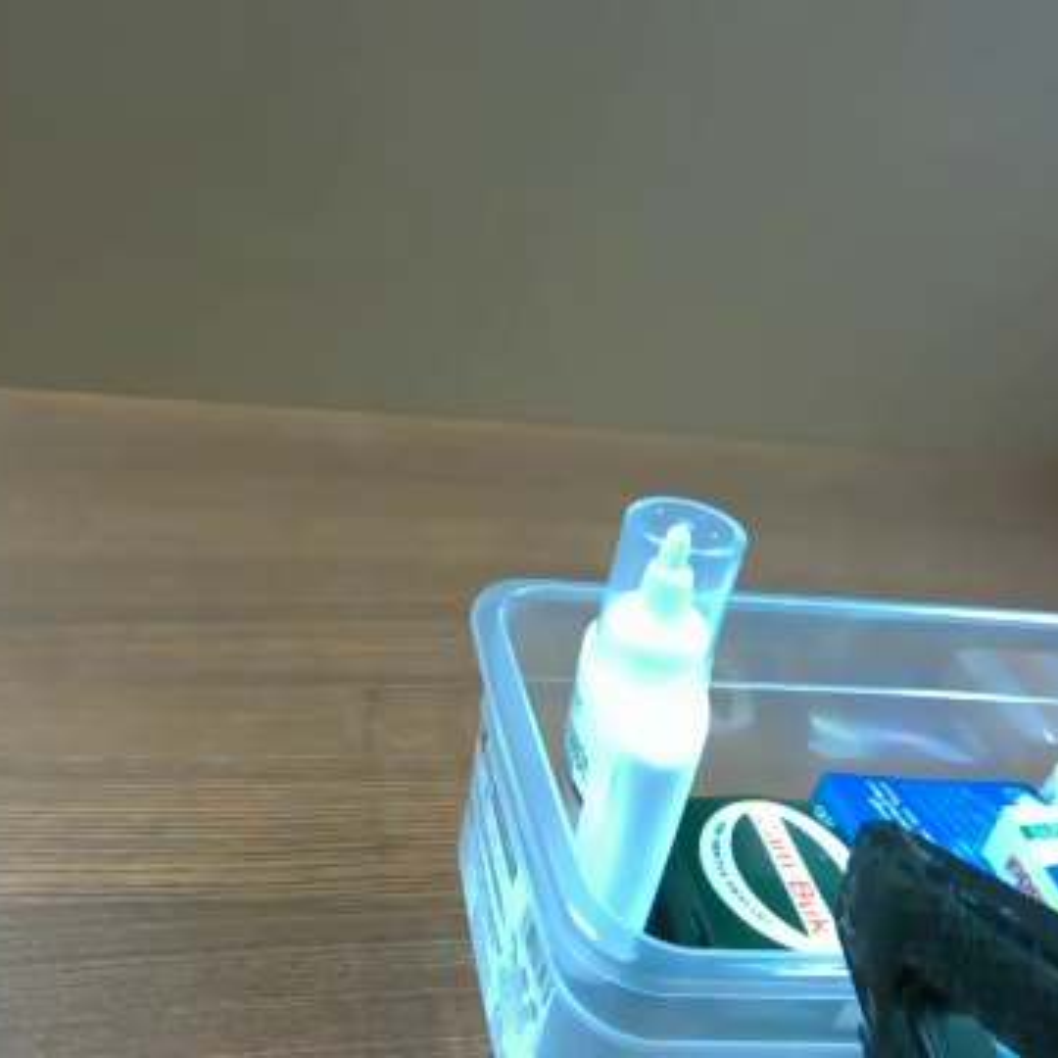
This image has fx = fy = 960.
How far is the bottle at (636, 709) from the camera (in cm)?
23.5
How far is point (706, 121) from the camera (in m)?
0.560
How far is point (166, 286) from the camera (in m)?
0.571
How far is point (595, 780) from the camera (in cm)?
24.4
